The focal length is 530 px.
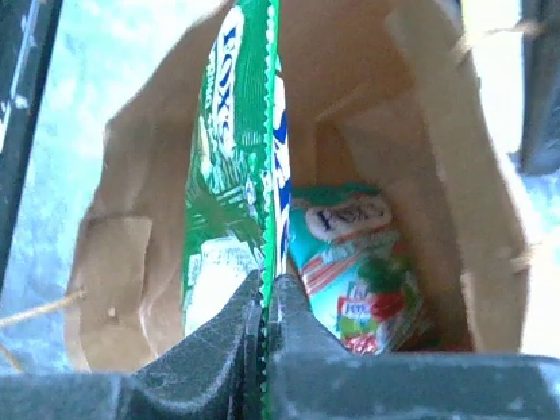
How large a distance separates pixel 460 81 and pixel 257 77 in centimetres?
9.3

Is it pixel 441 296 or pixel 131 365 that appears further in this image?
pixel 441 296

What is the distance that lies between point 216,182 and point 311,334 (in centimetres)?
9.8

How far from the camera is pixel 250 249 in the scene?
0.171 m

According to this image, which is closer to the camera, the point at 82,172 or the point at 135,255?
the point at 135,255

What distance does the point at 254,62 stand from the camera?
0.489 feet

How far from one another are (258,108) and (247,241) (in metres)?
0.044

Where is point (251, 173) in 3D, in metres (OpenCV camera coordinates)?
(-0.008, -0.011, 0.158)

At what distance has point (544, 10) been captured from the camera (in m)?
0.188

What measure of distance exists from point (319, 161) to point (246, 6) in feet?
1.057

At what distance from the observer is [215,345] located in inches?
3.58

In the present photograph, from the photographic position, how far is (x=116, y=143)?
24.7cm

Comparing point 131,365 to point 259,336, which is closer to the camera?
point 259,336

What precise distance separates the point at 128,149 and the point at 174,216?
6.3cm

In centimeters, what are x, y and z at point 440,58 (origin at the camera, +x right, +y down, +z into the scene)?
(6.4, -6.1, 21.2)

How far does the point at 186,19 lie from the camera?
1.573 ft

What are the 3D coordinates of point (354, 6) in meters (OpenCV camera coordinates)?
(0.037, -0.103, 0.267)

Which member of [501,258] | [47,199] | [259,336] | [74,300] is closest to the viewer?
[259,336]

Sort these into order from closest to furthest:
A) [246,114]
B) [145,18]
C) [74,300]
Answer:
[246,114]
[74,300]
[145,18]

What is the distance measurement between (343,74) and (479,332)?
0.229 m

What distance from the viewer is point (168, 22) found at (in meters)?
0.470

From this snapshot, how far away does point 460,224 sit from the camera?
22.1 centimetres

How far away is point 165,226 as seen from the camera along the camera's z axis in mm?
300
